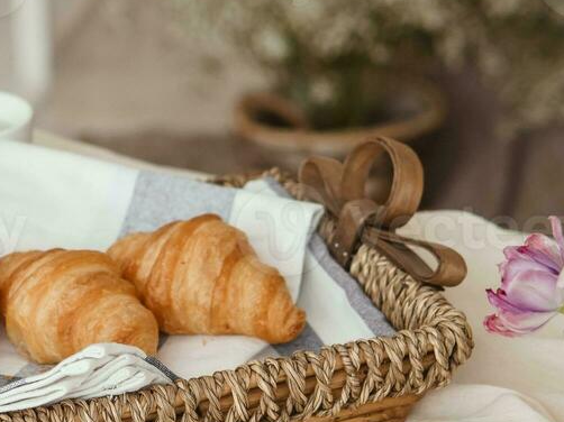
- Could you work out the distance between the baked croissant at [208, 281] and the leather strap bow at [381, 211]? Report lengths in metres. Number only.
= 0.12
